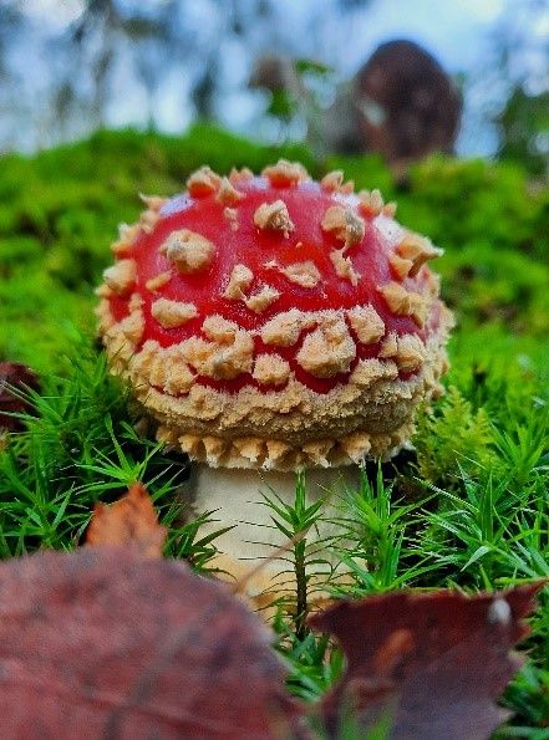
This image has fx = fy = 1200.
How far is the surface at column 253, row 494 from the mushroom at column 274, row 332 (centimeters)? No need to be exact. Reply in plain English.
The estimated distance from the mushroom at column 274, row 332 to the surface at column 253, row 494 is 3 cm.
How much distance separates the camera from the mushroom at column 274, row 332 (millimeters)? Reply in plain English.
Looking through the camera, the mushroom at column 274, row 332 is about 197 mm away.
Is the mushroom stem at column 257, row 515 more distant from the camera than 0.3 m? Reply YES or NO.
NO.
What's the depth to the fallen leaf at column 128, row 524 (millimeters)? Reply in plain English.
From where the picture was taken, the fallen leaf at column 128, row 524 is about 181 mm away.
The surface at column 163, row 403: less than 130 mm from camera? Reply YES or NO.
NO.
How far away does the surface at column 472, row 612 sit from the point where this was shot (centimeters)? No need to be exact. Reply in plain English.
Relative to the camera, the surface at column 472, row 612 sits at a depth of 16 cm.
